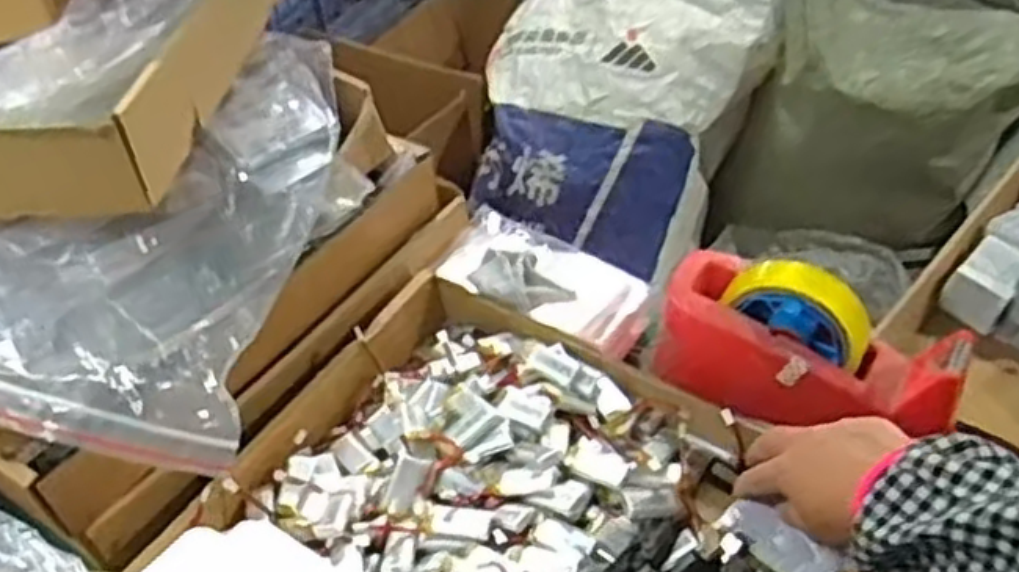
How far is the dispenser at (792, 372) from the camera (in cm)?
66.4
